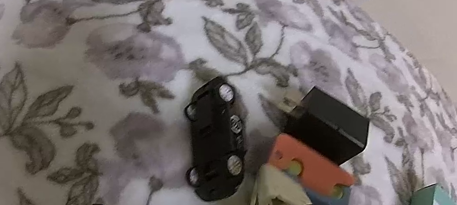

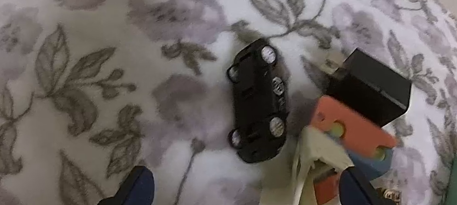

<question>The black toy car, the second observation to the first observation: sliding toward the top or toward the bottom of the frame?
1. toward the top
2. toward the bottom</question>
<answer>2.</answer>
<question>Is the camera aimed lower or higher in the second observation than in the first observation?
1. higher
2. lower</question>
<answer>2.</answer>
